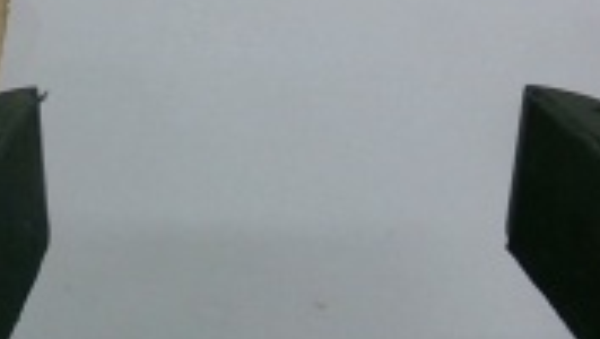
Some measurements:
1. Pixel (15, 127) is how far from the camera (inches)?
3.4 inches
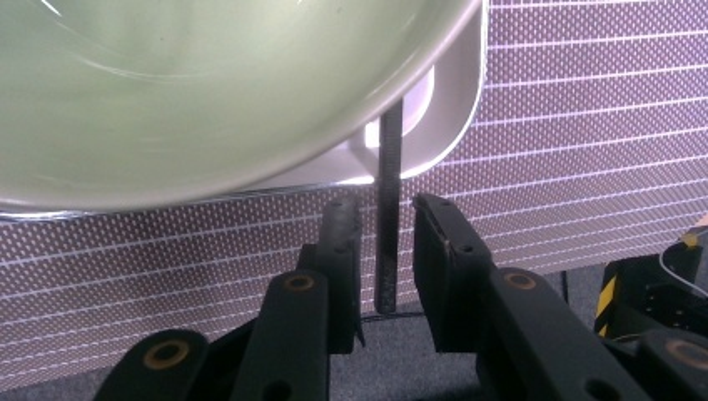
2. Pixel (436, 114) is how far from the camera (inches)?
4.6 inches
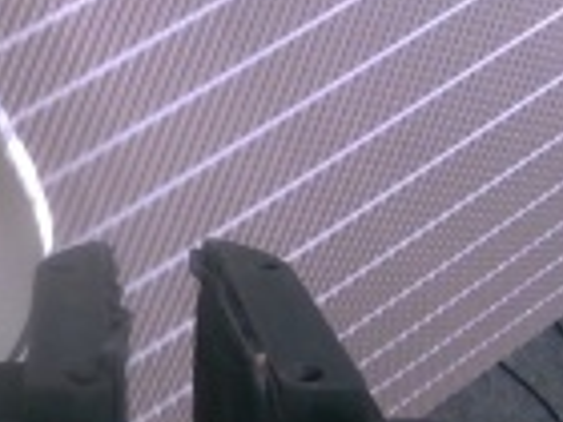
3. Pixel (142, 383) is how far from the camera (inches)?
6.7 inches
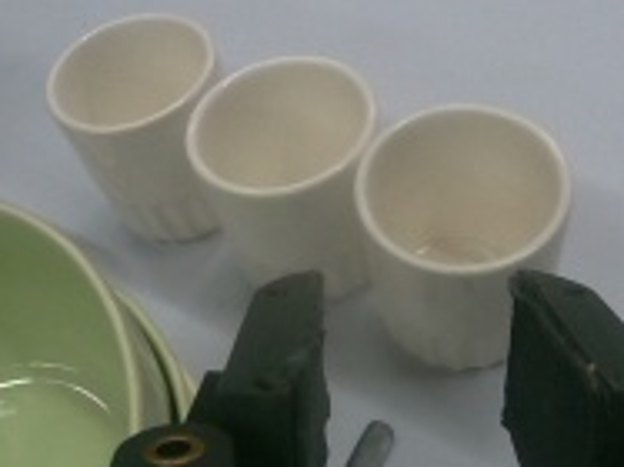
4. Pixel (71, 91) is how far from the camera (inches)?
11.0 inches
